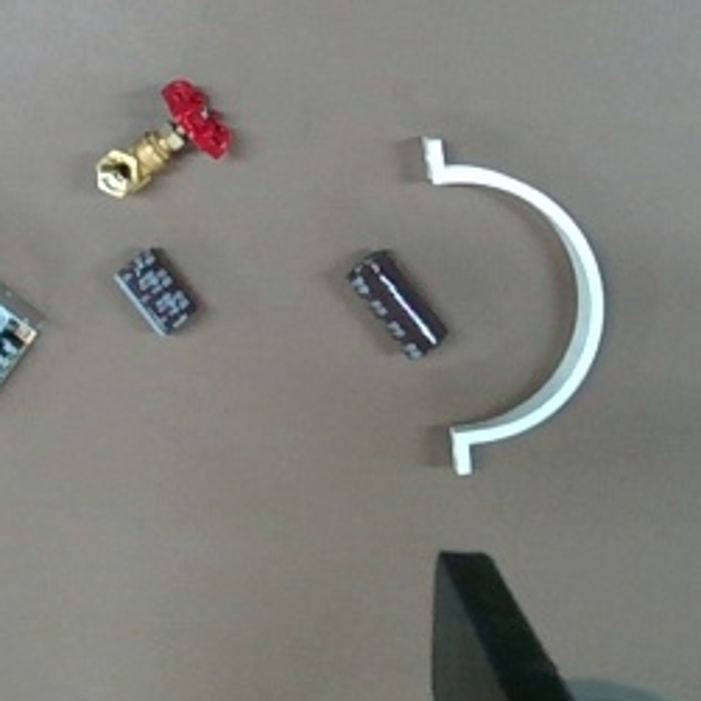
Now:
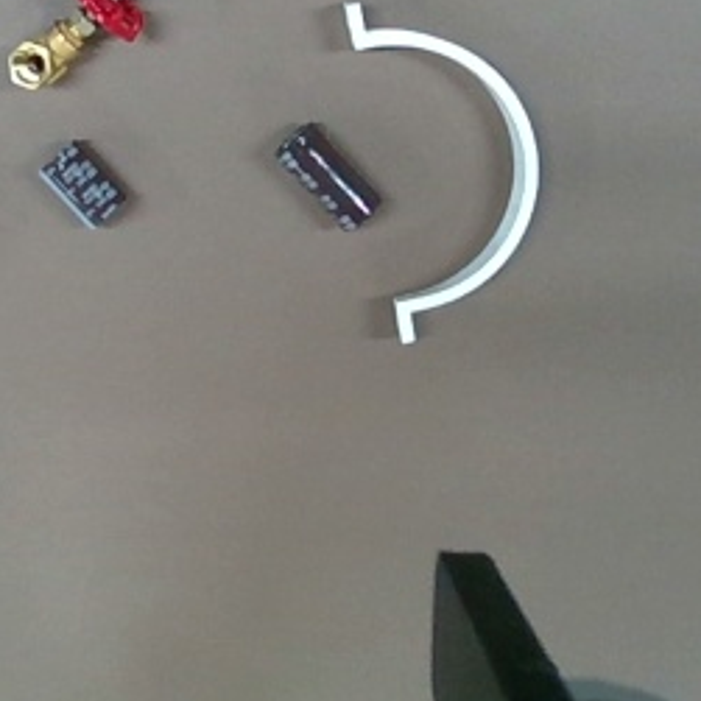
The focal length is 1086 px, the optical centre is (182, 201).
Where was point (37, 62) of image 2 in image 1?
[124, 171]
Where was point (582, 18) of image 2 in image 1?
[654, 170]
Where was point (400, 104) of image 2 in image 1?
[472, 239]
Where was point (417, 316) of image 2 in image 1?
[475, 448]
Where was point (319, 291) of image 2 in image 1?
[378, 415]
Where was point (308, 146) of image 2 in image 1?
[380, 273]
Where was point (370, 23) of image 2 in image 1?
[448, 159]
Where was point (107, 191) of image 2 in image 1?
[180, 301]
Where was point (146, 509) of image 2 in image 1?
[188, 619]
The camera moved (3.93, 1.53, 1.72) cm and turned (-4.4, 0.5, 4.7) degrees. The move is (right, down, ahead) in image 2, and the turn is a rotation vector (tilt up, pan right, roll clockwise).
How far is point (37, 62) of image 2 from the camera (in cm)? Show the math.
Match in image 1: (124, 171)
Lens distortion: small
Without the rotation = (124, 171) rotated by (4.4, -0.5, -4.7) degrees = (108, 93)
Parallax in x = 108 − 37 = 71 px
Pixels from centre = 108 − 182 = -74 px
Depth = (focal length × move right − pixels from centre × move ahead) / parallax = (1086 × 3.93 − (-74) × 1.72) / 71 = (4267.98 − (-127.28)) / 71 = 4395.26 / 71 = 61.9 cm
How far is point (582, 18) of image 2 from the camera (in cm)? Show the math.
Match in image 1: (654, 170)
Lens distortion: small
Without the rotation = (654, 170) rotated by (4.4, -0.5, -4.7) degrees = (638, 48)
Parallax in x = 638 − 582 = 56 px
Pixels from centre = 638 − 182 = 456 px
Depth = (focal length × move right − pixels from centre × move ahead) / parallax = (1086 × 3.93 − 456 × 1.72) / 56 = (4267.98 − 784.32) / 56 = 3483.66 / 56 = 62.2 cm
